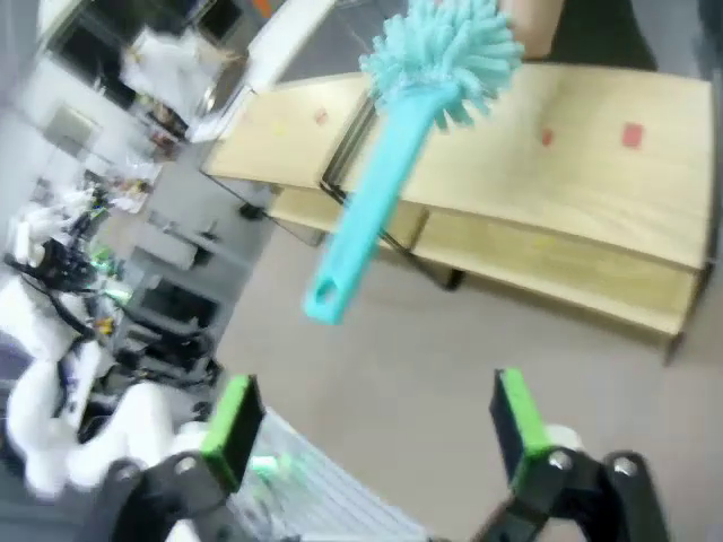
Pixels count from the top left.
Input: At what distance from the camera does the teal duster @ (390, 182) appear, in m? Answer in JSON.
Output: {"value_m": 0.230}
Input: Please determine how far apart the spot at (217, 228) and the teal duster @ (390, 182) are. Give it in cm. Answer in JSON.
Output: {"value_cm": 295.9}
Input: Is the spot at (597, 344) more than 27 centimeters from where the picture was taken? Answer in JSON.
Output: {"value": true}
